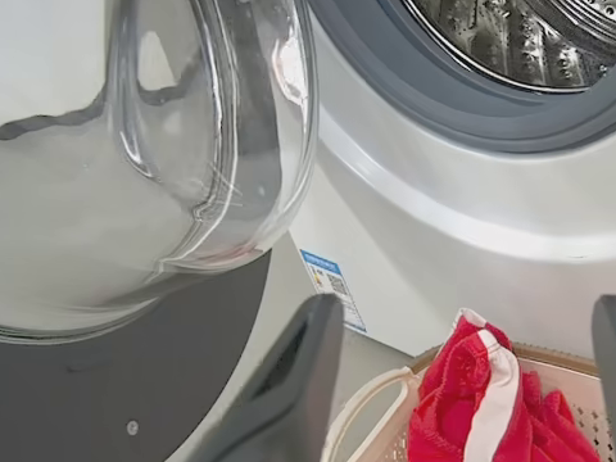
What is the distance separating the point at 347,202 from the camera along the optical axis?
58.1cm

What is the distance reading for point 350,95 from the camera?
512 mm

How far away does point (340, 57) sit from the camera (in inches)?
19.52

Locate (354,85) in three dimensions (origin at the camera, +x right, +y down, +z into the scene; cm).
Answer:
(3.8, -11.7, 50.3)

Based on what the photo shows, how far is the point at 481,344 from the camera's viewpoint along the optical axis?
420mm

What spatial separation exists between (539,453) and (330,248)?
31.5cm

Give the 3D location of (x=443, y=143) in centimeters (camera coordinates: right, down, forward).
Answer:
(10.2, -6.7, 46.5)

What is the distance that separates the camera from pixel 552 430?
429 mm

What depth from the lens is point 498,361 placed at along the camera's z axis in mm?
418

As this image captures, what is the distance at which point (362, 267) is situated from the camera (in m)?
0.639

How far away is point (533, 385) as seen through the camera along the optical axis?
1.494ft

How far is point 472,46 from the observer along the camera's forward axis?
52.3 centimetres

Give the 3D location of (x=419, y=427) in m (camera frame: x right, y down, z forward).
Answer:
(0.081, 0.144, 0.458)
